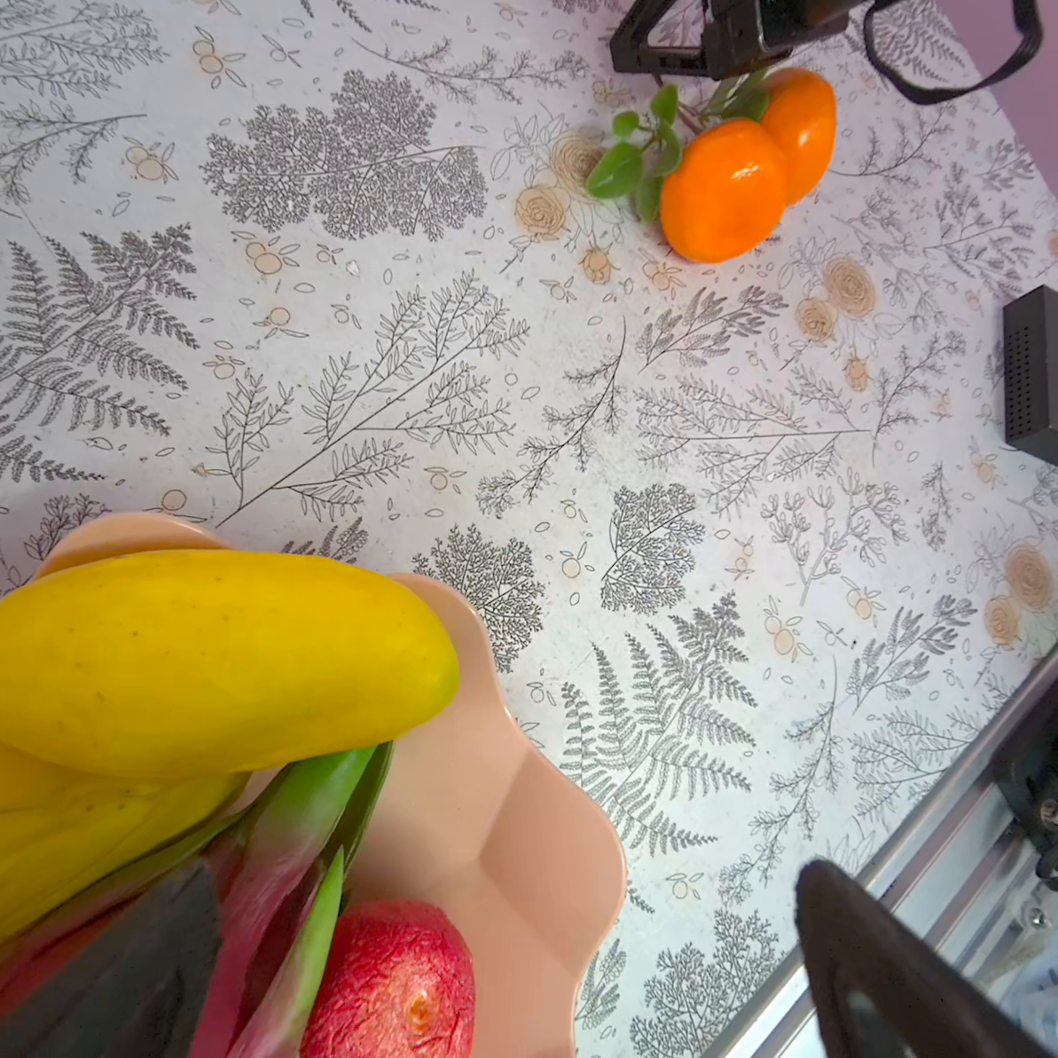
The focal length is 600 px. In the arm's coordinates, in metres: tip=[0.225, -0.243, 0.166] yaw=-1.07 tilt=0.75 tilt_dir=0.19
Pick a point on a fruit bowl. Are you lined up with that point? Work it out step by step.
Fruit bowl: pixel (492, 842)
Spot straight below the gripper: (409, 789)
Error right in the image ≈ 0.030 m
Error up in the image ≈ -0.018 m
Image right, in the arm's axes = (cos(yaw), sin(yaw)) = (cos(-1.07), sin(-1.07)) = (0.480, -0.877)
Image up, in the arm's axes = (-sin(yaw), cos(yaw)) = (0.877, 0.480)
Move = error right * image right + error up * image up = 0.030 * (0.480, -0.877) + (-0.018) * (0.877, 0.480) = (-0.001, -0.035) m
Target = tip + move = (0.225, -0.243) + (-0.001, -0.035) = (0.224, -0.278) m
Length of the move = sqrt((-0.001)^2 + (-0.035)^2) = 0.035 m
Lined up (within 0.02 m)? 0.035 >= 0.02, so no
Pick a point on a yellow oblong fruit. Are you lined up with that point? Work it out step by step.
Yellow oblong fruit: pixel (155, 664)
Spot straight below the gripper: (409, 789)
Error right in the image ≈ -0.071 m
Error up in the image ≈ 0.037 m
Image right, in the arm's axes = (cos(yaw), sin(yaw)) = (cos(-1.07), sin(-1.07)) = (0.480, -0.877)
Image up, in the arm's axes = (-sin(yaw), cos(yaw)) = (0.877, 0.480)
Move = error right * image right + error up * image up = -0.071 * (0.480, -0.877) + 0.037 * (0.877, 0.480) = (-0.002, 0.080) m
Target = tip + move = (0.225, -0.243) + (-0.002, 0.080) = (0.223, -0.163) m
Length of the move = sqrt((-0.002)^2 + 0.080^2) = 0.080 m
Lined up (within 0.02 m)? 0.080 >= 0.02, so no
